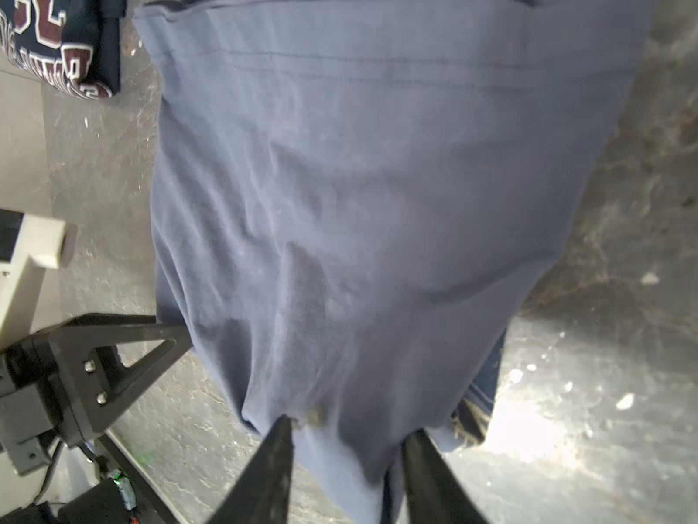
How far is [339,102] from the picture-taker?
0.137 meters

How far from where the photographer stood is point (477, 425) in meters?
0.141

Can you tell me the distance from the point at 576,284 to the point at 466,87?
0.084 meters

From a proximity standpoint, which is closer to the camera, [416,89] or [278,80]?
[416,89]

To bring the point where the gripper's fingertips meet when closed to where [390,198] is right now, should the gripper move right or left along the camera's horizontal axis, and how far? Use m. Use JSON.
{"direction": "right", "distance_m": 0.019}

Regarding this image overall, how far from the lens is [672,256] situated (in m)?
0.101

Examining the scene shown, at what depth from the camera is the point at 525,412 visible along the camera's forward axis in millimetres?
131

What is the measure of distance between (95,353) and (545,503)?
0.261 metres

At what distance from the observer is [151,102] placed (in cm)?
26.2

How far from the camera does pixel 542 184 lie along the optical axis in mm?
111

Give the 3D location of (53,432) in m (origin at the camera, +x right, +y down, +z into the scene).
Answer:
(-0.178, 0.096, 0.179)

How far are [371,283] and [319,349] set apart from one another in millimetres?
39

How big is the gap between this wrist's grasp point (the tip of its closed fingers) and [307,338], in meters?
0.056

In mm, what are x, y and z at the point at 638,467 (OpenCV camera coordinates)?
(112, 74, 112)

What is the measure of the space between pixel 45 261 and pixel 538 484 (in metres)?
0.302

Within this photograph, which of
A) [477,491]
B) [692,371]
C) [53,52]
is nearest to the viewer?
[692,371]

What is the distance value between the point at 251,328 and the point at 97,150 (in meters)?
0.313

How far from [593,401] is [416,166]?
11.5cm

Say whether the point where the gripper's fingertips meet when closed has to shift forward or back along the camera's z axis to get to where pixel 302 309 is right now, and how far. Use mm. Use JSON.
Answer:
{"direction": "forward", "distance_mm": 53}

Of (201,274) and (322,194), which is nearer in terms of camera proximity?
(322,194)

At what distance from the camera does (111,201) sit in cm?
32.8

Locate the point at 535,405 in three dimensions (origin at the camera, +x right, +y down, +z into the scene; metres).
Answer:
(0.082, 0.059, 0.128)

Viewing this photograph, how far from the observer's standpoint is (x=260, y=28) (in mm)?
149

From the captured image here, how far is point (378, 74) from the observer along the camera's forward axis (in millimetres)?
126

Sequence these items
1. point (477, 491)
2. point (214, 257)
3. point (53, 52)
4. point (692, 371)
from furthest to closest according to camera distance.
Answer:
point (53, 52), point (214, 257), point (477, 491), point (692, 371)

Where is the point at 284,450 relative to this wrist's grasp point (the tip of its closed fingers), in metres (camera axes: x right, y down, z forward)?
(-0.017, -0.002, -0.015)
